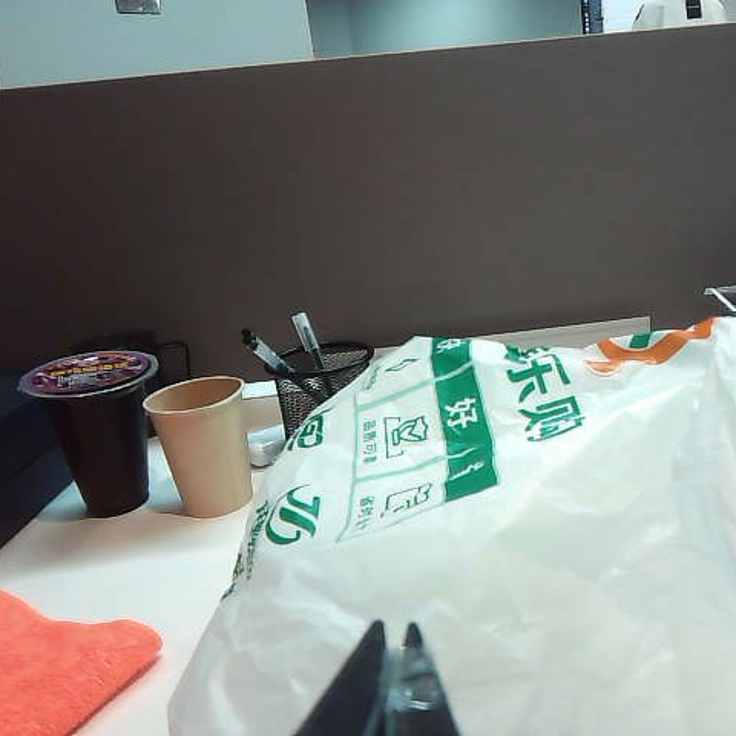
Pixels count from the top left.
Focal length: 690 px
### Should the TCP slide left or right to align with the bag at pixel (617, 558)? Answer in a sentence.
Compared with the jaws, the bag is off to the right.

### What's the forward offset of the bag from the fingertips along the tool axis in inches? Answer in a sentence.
Counting only the direction the gripper points, the bag is ahead of the jaw tips by 5.0 inches.

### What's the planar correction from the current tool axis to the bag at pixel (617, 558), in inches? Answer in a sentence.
To center the bag at pixel (617, 558) on the tool axis, the gripper moves 2.6 inches to the right and 4.2 inches down.

